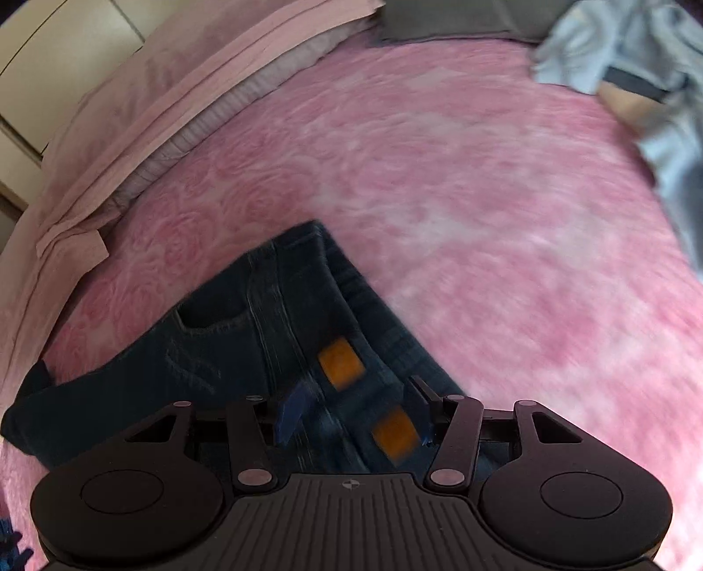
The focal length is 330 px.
[request] So how far is the surface at (258, 91) from the surface at (539, 354)?
[reply] 590mm
[request] So how far is the surface at (188, 222) from the surface at (343, 273)?
[reply] 287mm
[request] So how far is the surface at (195, 186) from the surface at (548, 267)?
[reply] 473mm
[request] How far into the scene is the surface at (548, 267), counting from the camera?
[reply] 213mm
